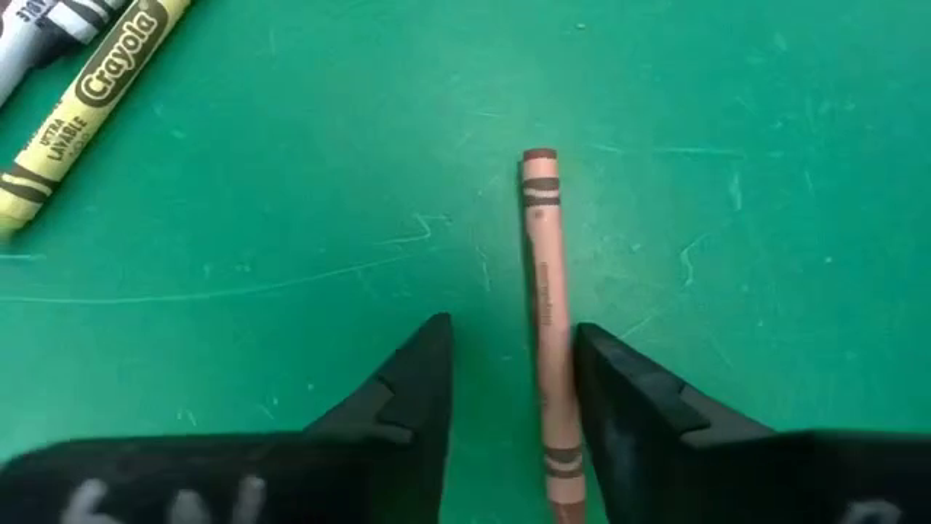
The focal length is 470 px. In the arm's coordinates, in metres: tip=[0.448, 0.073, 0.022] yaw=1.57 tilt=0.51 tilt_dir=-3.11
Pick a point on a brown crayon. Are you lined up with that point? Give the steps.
Brown crayon: pixel (541, 249)
Where the gripper would land: (515, 344)
Gap right in the image ≈ 0.005 m
Gap up in the image ≈ 0.020 m
Image right, in the arm's axes = (cos(yaw), sin(yaw)) = (cos(1.57), sin(1.57)) = (0.001, 1.000)
Image up, in the arm's axes = (-sin(yaw), cos(yaw)) = (-1.000, 0.001)
Move = gap right · image right + gap up · image up = 0.005 · (0.001, 1.000) + 0.020 · (-1.000, 0.001) = (-0.020, 0.005) m
Goal = tip + move = (0.448, 0.073) + (-0.020, 0.005) = (0.428, 0.078) m
Length of the move = √((-0.020)² + 0.005²) = 0.021 m
Lined up (within 0.02 m)? 0.021 ≥ 0.02, so no
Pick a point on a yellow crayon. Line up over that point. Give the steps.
Yellow crayon: pixel (95, 101)
Where the gripper would land: (515, 344)
Gap right in the image ≈ -0.092 m
Gap up in the image ≈ 0.052 m
Image right, in the arm's axes = (cos(yaw), sin(yaw)) = (cos(1.57), sin(1.57)) = (0.001, 1.000)
Image up, in the arm's axes = (-sin(yaw), cos(yaw)) = (-1.000, 0.001)
Move = gap right · image right + gap up · image up = -0.092 · (0.001, 1.000) + 0.052 · (-1.000, 0.001) = (-0.052, -0.092) m
Goal = tip + move = (0.448, 0.073) + (-0.052, -0.092) = (0.396, -0.019) m
Length of the move = √((-0.052)² + (-0.092)²) = 0.106 m
Lined up before the move (within 0.02 m)? 0.106 ≥ 0.02, so no
